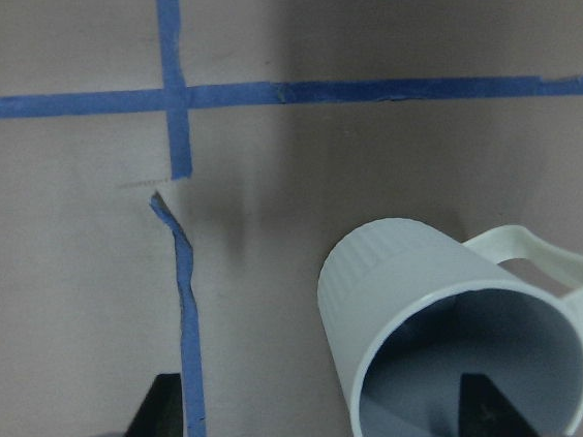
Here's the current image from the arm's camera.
[INFO] point column 250, row 291 z distance from camera (mm): 239
[INFO] point column 510, row 58 distance from lens (mm): 227
[INFO] point column 373, row 311 distance from lens (mm): 168
[INFO] front-most of point column 5, row 68, point column 543, row 82: point column 5, row 68
[INFO] Euclidean distance point column 5, row 68 to point column 110, row 344 (mm): 136
[INFO] 3D dist point column 510, row 58 to point column 250, row 291 (mm): 168
[INFO] est. distance point column 543, row 82 to point column 85, row 356 (mm): 262
[INFO] point column 85, row 356 depth (mm): 237
